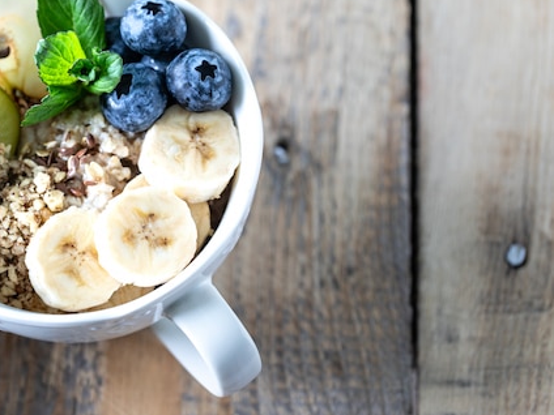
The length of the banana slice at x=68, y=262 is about 29mm.
